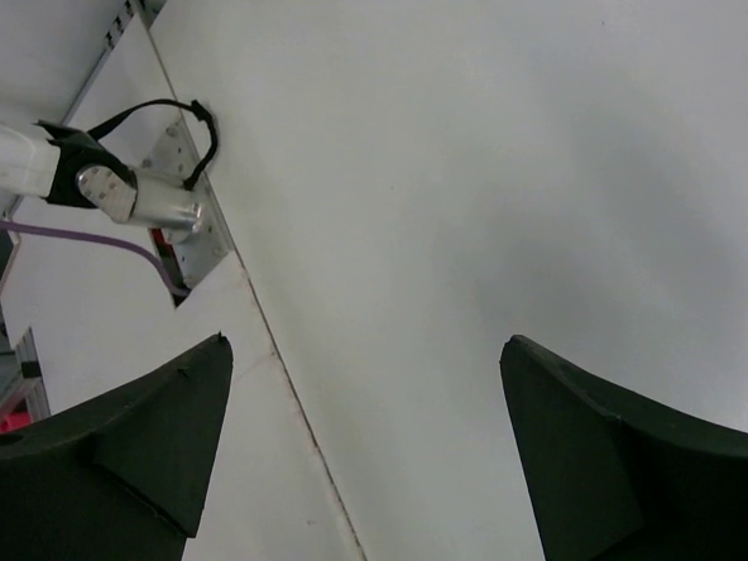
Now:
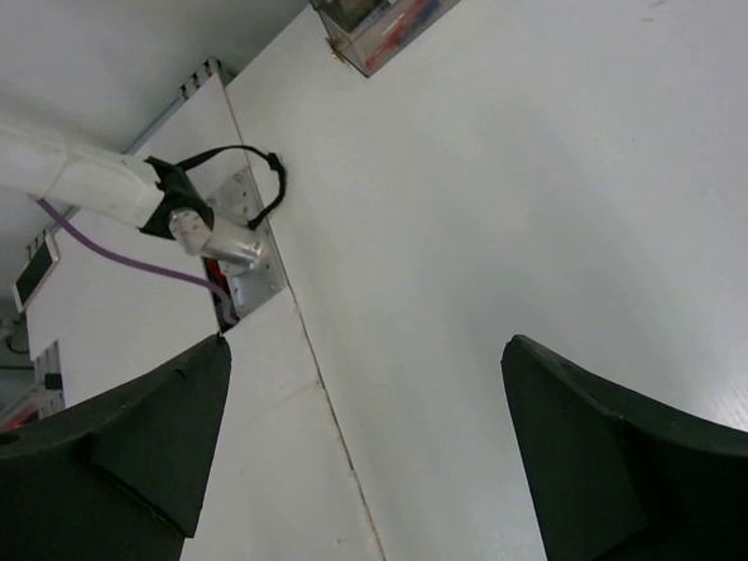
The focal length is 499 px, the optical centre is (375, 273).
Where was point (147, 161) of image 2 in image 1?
[37, 123]
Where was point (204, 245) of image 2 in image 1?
[132, 210]
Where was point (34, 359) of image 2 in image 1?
[14, 347]
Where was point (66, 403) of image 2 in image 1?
[47, 391]
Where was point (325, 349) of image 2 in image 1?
[277, 316]
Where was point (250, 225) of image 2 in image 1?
[186, 185]
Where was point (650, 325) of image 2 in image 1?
[633, 259]
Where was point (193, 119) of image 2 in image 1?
[122, 70]
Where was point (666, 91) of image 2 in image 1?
out of view
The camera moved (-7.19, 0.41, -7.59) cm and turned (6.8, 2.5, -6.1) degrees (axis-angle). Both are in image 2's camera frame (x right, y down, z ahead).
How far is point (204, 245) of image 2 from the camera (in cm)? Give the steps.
In image 1: (132, 210)
Lens distortion: small
With the camera's turn undone = (132, 210) rotated by (-6.8, -2.5, 6.1) degrees = (112, 242)
Disparity in x = 112 − 204 = -92 px
Pixels from centre = 112 − 375 = -263 px
Depth = (focal length × move right − pixels from centre × move ahead) ÷ disparity = (499 × (-7.19) − (-263) × (-7.59)) ÷ (-92) = (-3587.81 − 1996.17) ÷ (-92) = -5583.98 ÷ (-92) = 60.7 cm
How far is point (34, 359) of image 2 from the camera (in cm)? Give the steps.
In image 1: (14, 347)
Lens distortion: small
With the camera's turn undone = (14, 347) rotated by (-6.8, -2.5, 6.1) degrees = (-38, 370)
Disparity in x = -38 − 34 = -72 px
Pixels from centre = -38 − 375 = -413 px
Depth = (focal length × move right − pixels from centre × move ahead) ÷ disparity = (499 × (-7.19) − (-413) × (-7.59)) ÷ (-72) = (-3587.81 − 3134.67) ÷ (-72) = -6722.48 ÷ (-72) = 93.4 cm
